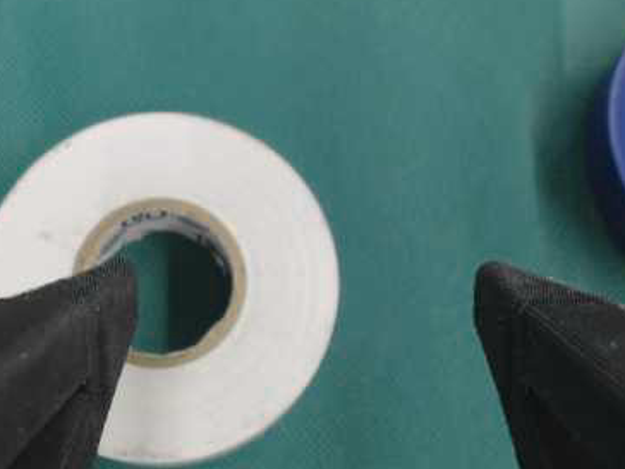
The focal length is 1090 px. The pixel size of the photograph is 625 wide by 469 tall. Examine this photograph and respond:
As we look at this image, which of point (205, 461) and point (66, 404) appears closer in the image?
point (66, 404)

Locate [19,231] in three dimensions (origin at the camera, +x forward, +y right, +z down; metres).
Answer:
(0.227, -0.061, -0.001)

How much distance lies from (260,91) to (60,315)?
140 mm

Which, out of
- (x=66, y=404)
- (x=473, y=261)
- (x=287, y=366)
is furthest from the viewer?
(x=473, y=261)

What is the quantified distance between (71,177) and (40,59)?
4.3 centimetres

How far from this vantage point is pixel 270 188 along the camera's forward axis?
23.4 cm

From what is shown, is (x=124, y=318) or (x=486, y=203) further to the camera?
(x=486, y=203)

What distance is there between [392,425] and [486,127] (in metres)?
0.075

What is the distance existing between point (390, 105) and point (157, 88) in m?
0.056

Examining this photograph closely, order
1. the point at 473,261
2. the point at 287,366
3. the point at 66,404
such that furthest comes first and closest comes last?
the point at 473,261 > the point at 287,366 > the point at 66,404

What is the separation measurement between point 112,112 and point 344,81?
0.056 m

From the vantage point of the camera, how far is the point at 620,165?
24.3 cm

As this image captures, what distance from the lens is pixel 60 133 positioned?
0.835 feet

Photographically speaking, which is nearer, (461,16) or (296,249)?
(296,249)

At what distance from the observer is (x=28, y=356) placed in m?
0.118

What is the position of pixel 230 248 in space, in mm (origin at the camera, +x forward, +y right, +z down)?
(231, -17, 3)

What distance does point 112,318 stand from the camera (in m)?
0.150

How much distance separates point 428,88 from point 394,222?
0.035m

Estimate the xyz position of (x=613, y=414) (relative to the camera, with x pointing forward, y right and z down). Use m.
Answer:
(0.108, 0.030, 0.018)

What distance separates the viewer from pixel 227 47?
0.869ft

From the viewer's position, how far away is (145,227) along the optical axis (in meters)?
0.243

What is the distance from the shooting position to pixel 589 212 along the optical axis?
26.1 centimetres

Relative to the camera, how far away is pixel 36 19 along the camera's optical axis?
26.2 cm
